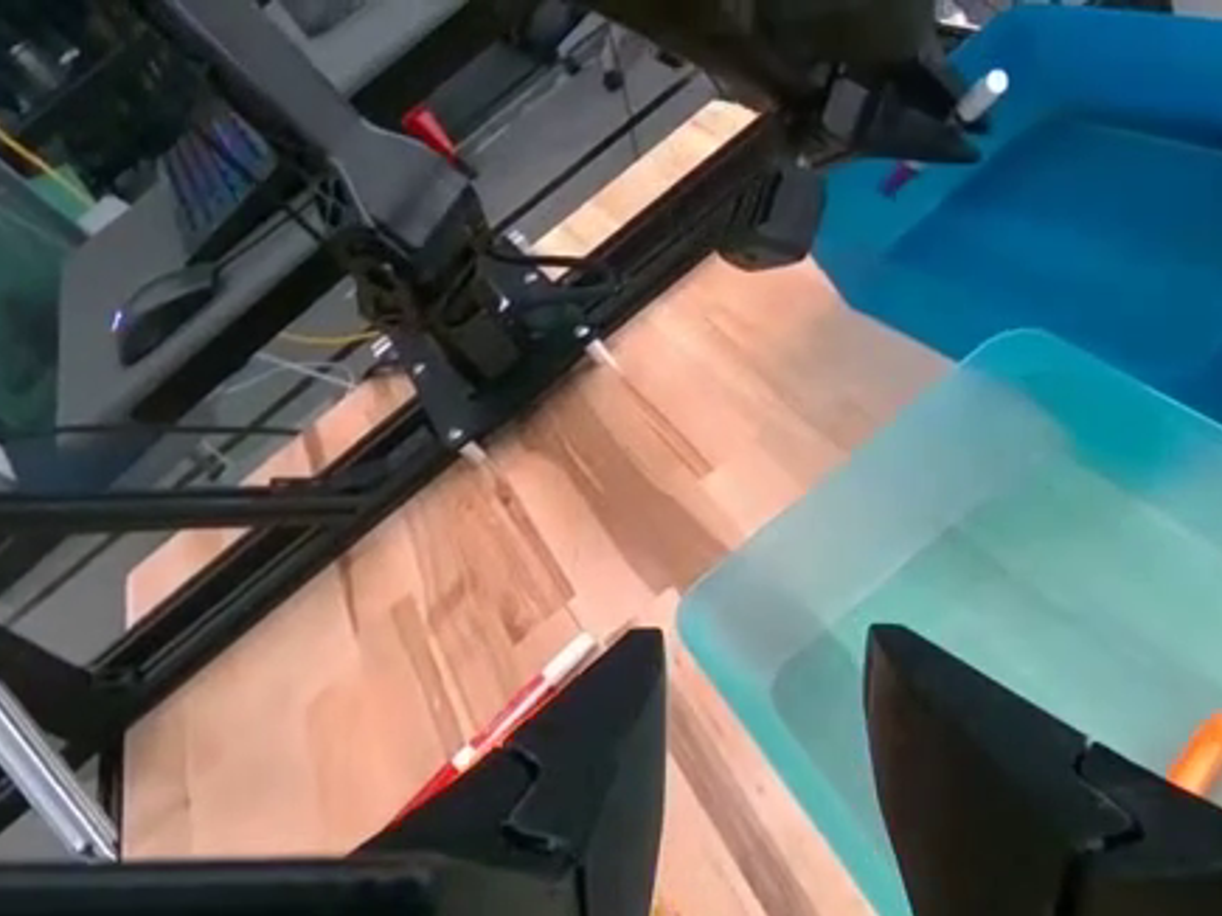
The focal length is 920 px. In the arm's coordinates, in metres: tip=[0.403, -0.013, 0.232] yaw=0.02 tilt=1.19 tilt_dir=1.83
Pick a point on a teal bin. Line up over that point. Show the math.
Teal bin: at (1094, 602)
Spot straight below the gripper: below the image
Gap right in the image: about 0.029 m
Gap up in the image: about 0.151 m
Image right, in the arm's axes = (cos(yaw), sin(yaw)) = (cos(0.02), sin(0.02)) = (1.000, 0.020)
Image up, in the arm's axes = (-sin(yaw), cos(yaw)) = (-0.020, 1.000)
Move = gap right * image right + gap up * image up = 0.029 * (1.000, 0.020) + 0.151 * (-0.020, 1.000) = (0.026, 0.152) m
Target = tip + move = (0.403, -0.013) + (0.026, 0.152) = (0.429, 0.139) m
Length of the move = sqrt(0.026^2 + 0.152^2) = 0.154 m
Lined up before moving (within 0.02 m)? 0.154 >= 0.02, so no
